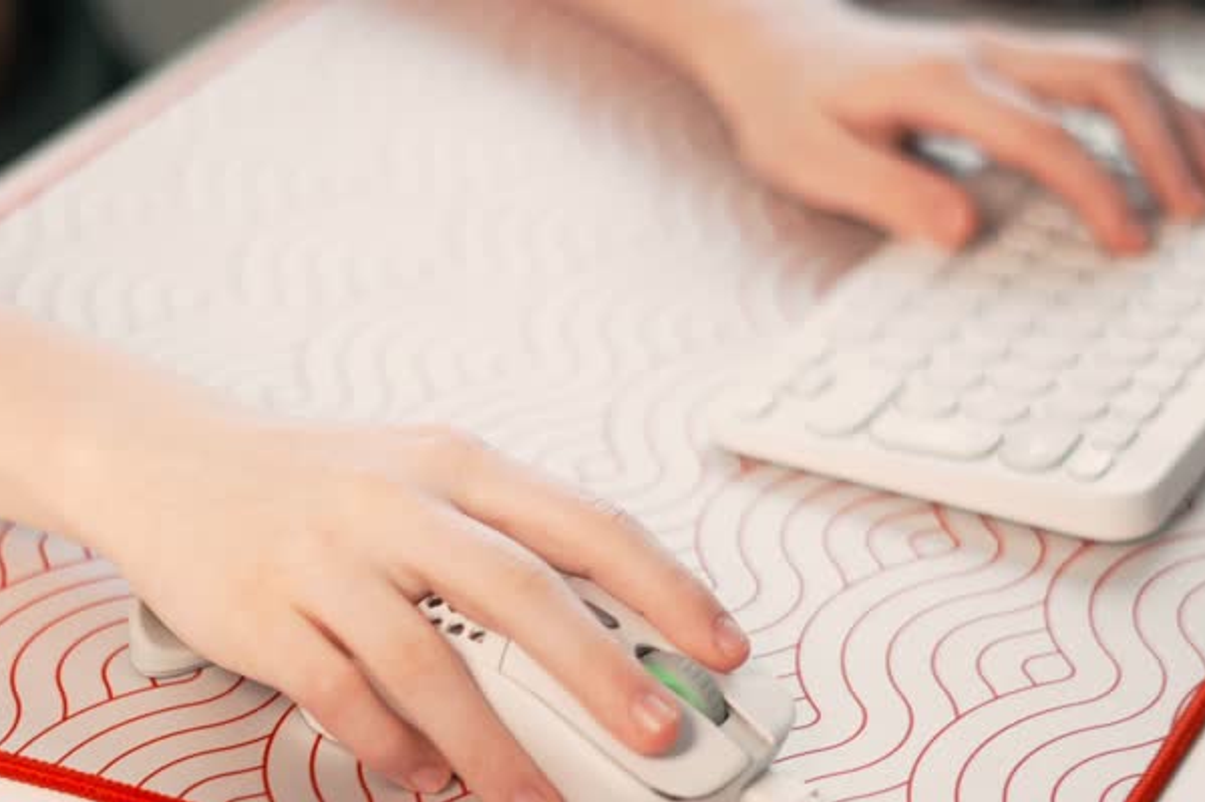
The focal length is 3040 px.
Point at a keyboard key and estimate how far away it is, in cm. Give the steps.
Pixel: (934, 435)
Opposite edges: (870, 431), (1000, 441)
Size in pixels = sqrt((1000 - 870)^2 + (441 - 431)^2) = 130 px
Real size: about 2.7 cm
Distance from the camera = focal length * real size / size in pixels = 3040 * 2.7 / 130 = 63.1 cm
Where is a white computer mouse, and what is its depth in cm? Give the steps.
Pixel: (576, 740)
Opposite edges: (135, 620), (775, 752)
Size in pixels = sqrt((775 - 135)^2 + (752 - 620)^2) = 653 px
Real size: about 11.6 cm
Distance from the camera = focal length * real size / size in pixels = 3040 * 11.6 / 653 = 54.0 cm
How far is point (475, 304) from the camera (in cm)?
71.4
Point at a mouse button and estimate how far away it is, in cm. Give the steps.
Pixel: (658, 772)
Opposite edges: (501, 672), (731, 780)
Size in pixels = sqrt((731 - 501)^2 + (780 - 672)^2) = 254 px
Real size: about 4.5 cm
Distance from the camera = focal length * real size / size in pixels = 3040 * 4.5 / 254 = 53.9 cm
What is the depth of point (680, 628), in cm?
55.2
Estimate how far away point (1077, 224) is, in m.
0.734
